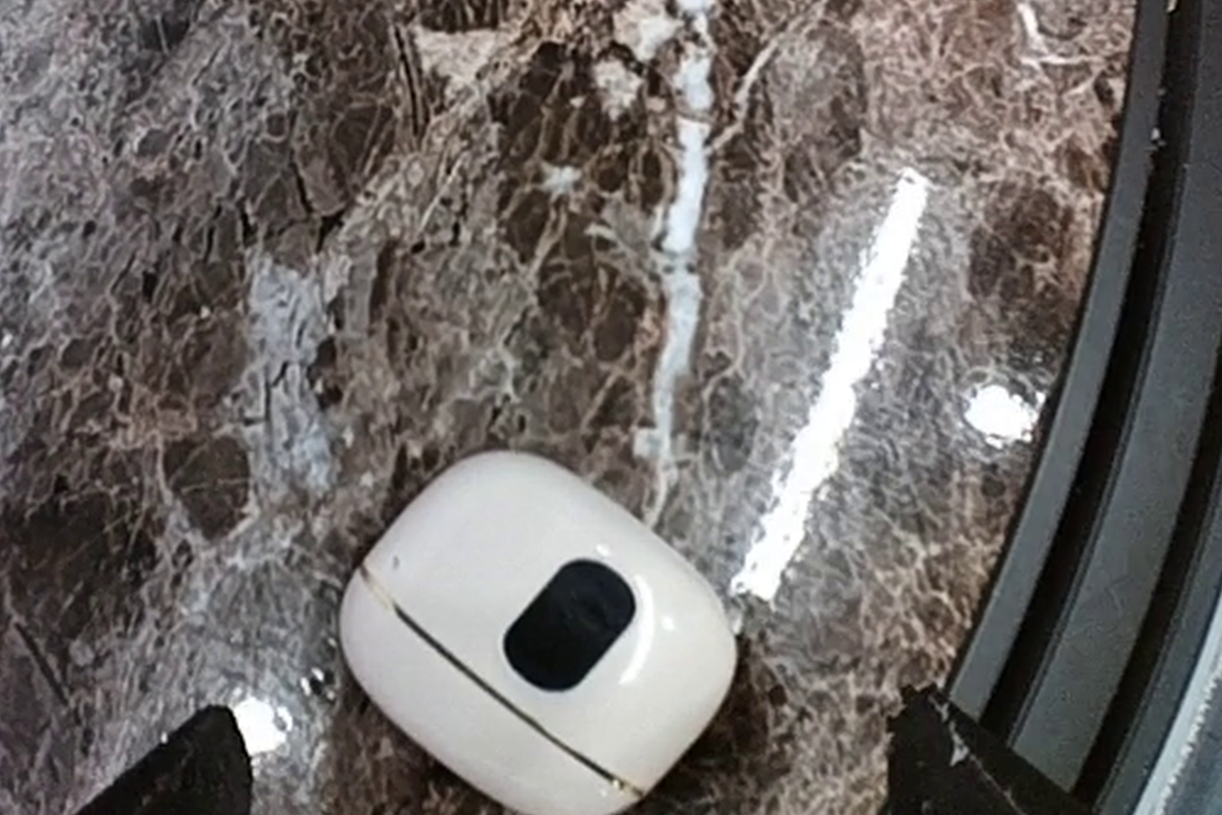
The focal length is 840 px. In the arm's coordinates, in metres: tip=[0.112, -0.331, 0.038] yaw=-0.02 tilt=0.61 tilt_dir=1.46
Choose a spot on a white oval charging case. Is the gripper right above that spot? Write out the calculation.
White oval charging case: pixel (550, 649)
Going straight down, the gripper lands at: (569, 732)
Error right in the image: about -0.002 m
Error up in the image: about 0.012 m
Image right, in the arm's axes = (cos(yaw), sin(yaw)) = (cos(-0.02), sin(-0.02)) = (1.000, -0.020)
Image up, in the arm's axes = (-sin(yaw), cos(yaw)) = (0.020, 1.000)
Move = error right * image right + error up * image up = -0.002 * (1.000, -0.020) + 0.012 * (0.020, 1.000) = (-0.002, 0.012) m
New position = tip + move = (0.112, -0.331) + (-0.002, 0.012) = (0.110, -0.319) m
Distance to move = sqrt((-0.002)^2 + 0.012^2) = 0.012 m
Lined up (within 0.02 m)? 0.012 < 0.02, so yes
